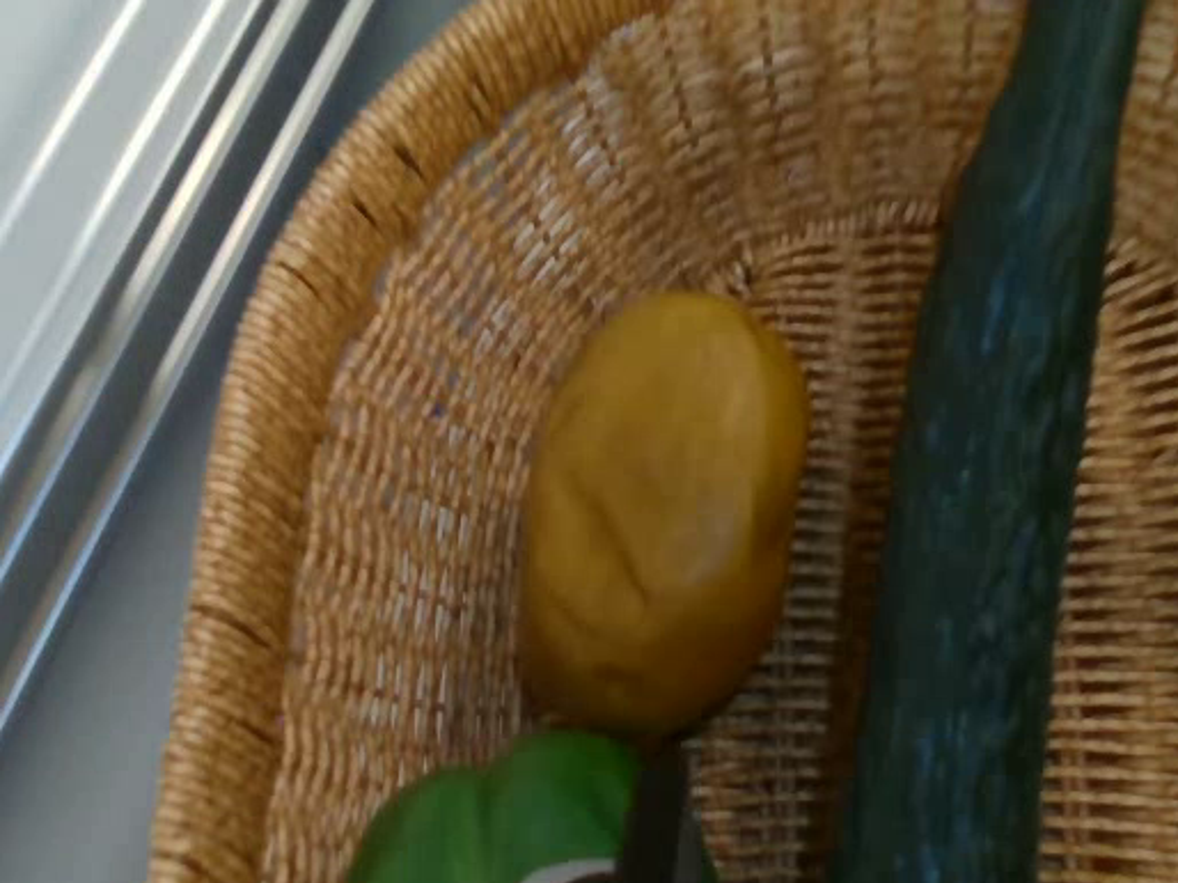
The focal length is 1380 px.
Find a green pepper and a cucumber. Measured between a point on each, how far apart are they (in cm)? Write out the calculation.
Green pepper: pixel (493, 838), depth ≈ 23.4 cm
Cucumber: pixel (986, 508), depth ≈ 24.4 cm
Offset across the image ≈ 10.2 cm
Depth offset = 24.4 − 23.4 = 1.0 cm
Distance = √(offset across the image² + depth offset²) = √(10.2² + 1.0²) = 10.2 cm
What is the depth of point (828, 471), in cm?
31.3
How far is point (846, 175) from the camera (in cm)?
33.3
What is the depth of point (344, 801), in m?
0.273
